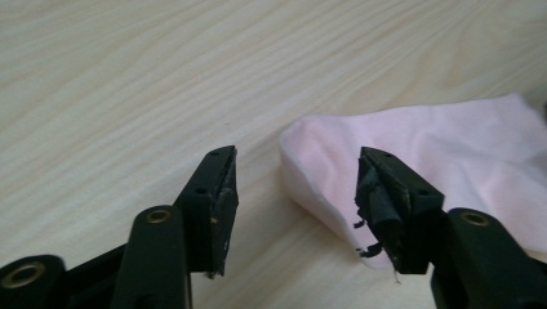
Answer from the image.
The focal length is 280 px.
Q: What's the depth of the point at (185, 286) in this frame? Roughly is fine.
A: 50 mm
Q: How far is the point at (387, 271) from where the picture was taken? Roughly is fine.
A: 131 mm
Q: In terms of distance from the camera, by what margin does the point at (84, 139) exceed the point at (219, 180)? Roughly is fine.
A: 57 mm
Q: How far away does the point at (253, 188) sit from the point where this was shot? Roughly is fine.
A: 140 mm
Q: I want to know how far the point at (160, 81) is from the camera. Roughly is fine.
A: 157 mm
